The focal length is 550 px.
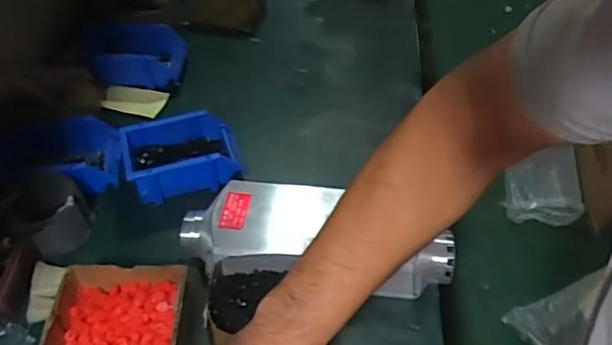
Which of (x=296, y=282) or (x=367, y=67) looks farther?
(x=367, y=67)

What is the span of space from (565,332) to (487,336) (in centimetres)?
19.3

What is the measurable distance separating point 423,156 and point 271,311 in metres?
0.169

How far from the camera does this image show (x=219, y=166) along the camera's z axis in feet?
2.888

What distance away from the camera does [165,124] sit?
91.8 cm

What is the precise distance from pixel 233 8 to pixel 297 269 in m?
0.928

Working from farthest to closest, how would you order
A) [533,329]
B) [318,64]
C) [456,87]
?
[533,329] → [318,64] → [456,87]

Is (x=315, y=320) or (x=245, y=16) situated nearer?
(x=315, y=320)

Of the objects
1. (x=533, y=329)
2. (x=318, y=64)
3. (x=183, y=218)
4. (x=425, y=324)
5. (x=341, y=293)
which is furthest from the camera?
(x=533, y=329)

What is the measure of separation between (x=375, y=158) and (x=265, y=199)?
16.39 inches

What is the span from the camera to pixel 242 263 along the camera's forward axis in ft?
2.388

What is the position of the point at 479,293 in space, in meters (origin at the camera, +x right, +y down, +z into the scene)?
(0.492, 0.344, 1.564)

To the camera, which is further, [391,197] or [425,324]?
[425,324]

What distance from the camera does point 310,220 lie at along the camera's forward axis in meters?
0.773

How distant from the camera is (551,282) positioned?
1.570 metres

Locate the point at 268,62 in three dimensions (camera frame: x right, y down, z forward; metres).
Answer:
(-0.078, -0.232, 1.162)

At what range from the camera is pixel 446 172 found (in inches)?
15.18

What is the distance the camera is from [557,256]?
5.363 feet

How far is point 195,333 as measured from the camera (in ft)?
2.301

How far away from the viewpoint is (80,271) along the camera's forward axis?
0.694 m

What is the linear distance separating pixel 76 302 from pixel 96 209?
0.693ft

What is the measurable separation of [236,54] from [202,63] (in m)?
0.078

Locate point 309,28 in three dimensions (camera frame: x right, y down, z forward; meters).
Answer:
(0.007, -0.324, 1.240)
